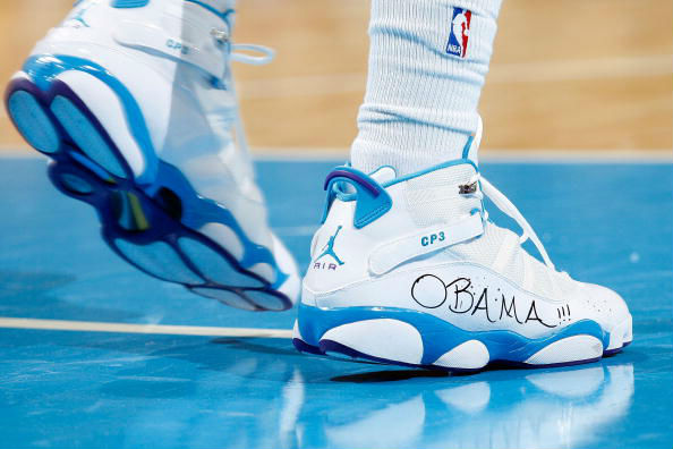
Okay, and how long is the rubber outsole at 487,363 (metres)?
0.30
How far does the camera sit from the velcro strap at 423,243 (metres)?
1.65
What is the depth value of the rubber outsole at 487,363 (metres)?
1.67
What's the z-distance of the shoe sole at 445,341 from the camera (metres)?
1.64
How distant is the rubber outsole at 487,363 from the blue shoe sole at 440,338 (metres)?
0.06
